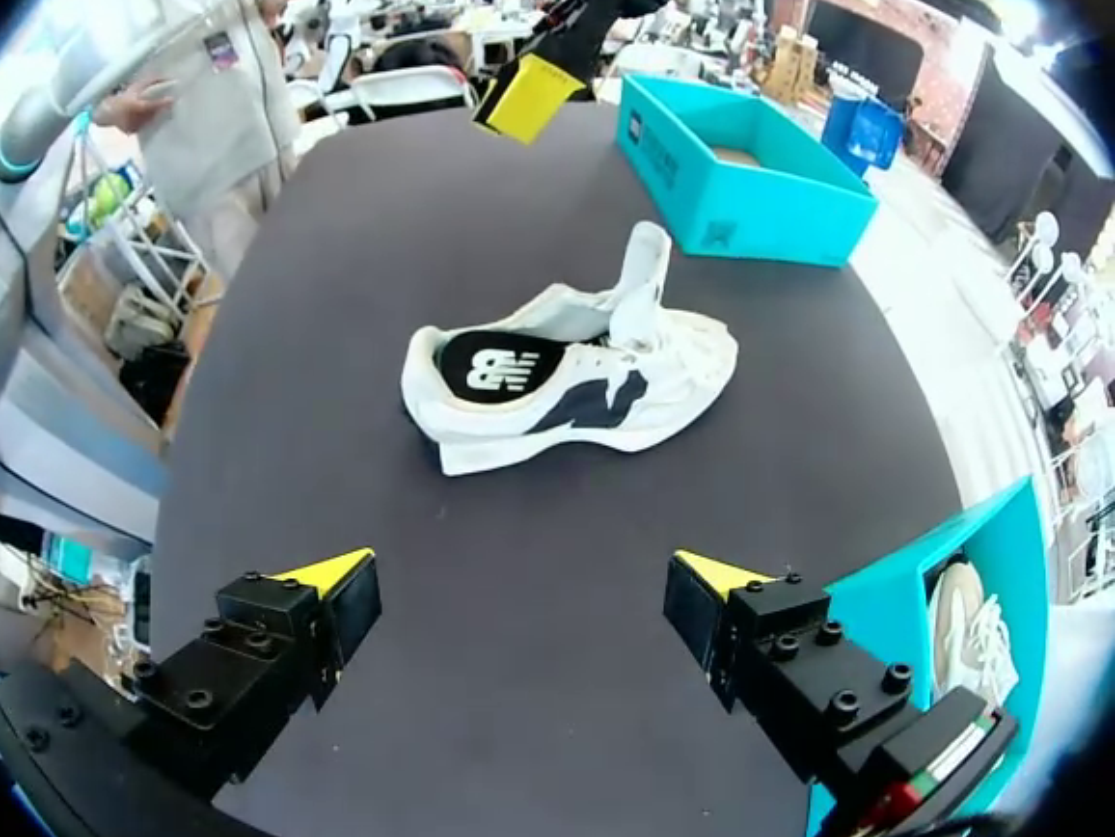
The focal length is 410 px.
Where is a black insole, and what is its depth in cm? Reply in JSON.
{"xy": [490, 369], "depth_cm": 29.0}
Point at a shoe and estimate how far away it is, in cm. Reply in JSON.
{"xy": [606, 369], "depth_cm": 27.8}
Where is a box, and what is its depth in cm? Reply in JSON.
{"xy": [799, 207], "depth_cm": 37.5}
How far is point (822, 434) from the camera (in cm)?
33.9
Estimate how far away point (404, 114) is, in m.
1.183
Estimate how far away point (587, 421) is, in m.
0.305
